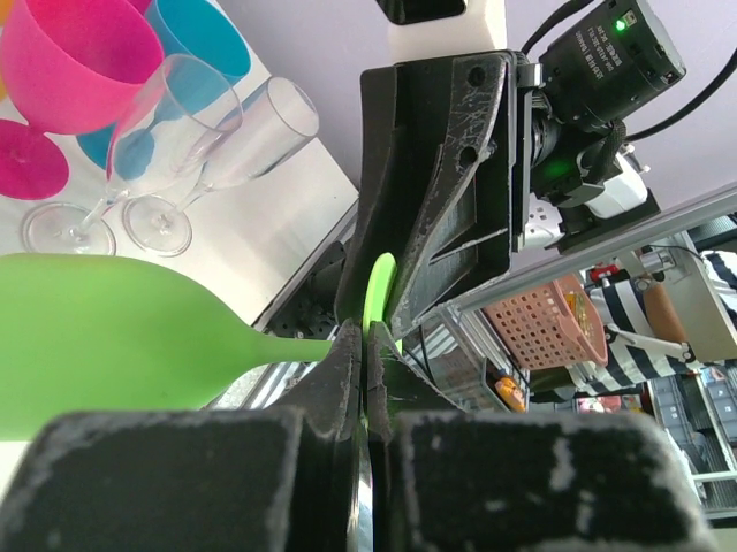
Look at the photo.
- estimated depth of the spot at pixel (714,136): 617 mm.
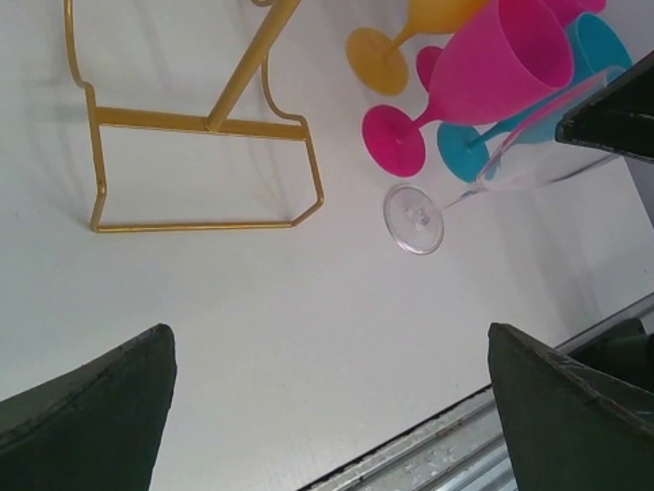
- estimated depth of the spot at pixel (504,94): 380 mm.
